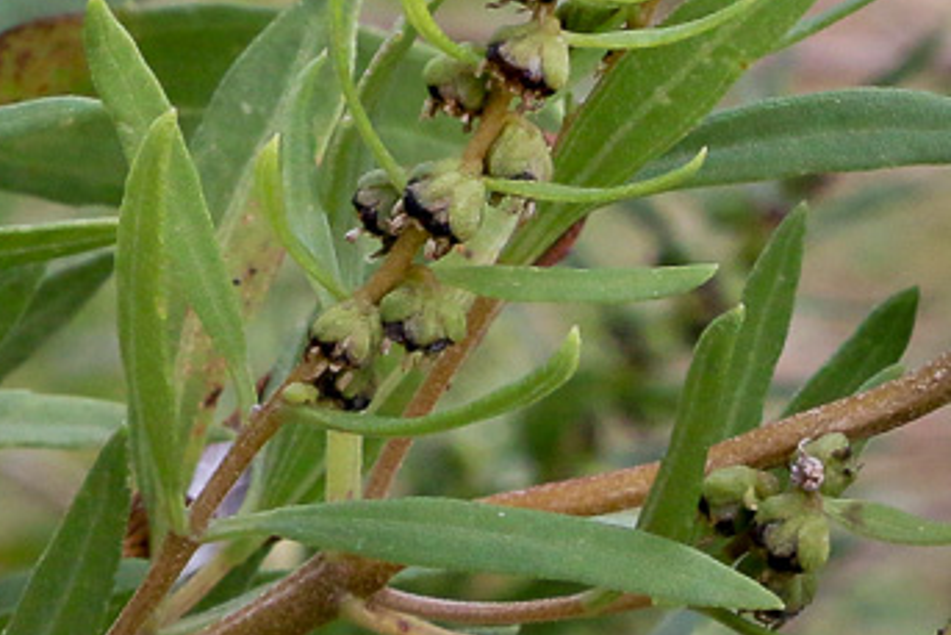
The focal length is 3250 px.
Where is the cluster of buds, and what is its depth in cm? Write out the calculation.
Pixel: (780, 519)
Edges: (758, 616), (819, 436)
Size in the image = sqrt((819 - 758)^2 + (616 - 436)^2) = 190 px
Actual size: about 1.2 cm
Depth = focal length * actual size / size in the image = 3250 * 1.2 / 190 = 20.5 cm
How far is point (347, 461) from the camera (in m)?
0.210
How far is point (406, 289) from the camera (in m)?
0.195
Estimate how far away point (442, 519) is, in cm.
19.9
